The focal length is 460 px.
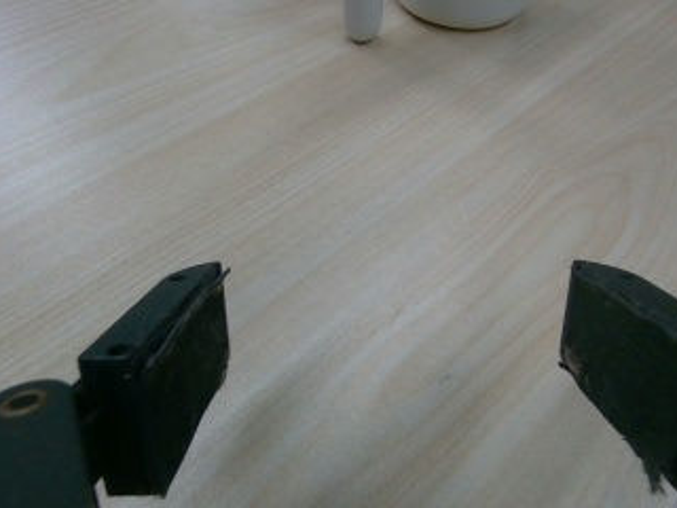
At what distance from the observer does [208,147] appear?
0.575 ft

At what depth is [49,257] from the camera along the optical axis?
0.480ft

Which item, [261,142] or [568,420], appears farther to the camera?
[261,142]

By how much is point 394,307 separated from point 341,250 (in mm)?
26

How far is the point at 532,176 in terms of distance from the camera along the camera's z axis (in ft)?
0.55

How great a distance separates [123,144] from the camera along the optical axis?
176 mm

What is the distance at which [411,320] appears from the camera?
134 millimetres

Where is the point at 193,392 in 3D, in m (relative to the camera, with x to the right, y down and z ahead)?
(-0.025, 0.024, 0.080)

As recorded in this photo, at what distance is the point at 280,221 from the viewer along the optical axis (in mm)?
155

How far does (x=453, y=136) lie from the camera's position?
0.18 m

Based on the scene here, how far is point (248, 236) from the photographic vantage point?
151 millimetres

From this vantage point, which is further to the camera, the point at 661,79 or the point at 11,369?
the point at 661,79

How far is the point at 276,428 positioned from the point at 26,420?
0.07 m

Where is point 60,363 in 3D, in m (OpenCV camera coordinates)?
(-0.074, 0.029, 0.126)

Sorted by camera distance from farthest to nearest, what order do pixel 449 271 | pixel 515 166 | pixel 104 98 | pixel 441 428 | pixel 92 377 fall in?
1. pixel 104 98
2. pixel 515 166
3. pixel 449 271
4. pixel 441 428
5. pixel 92 377

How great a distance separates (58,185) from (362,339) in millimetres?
120

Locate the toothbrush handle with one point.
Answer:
(362,20)

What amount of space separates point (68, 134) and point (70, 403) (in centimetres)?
15.0
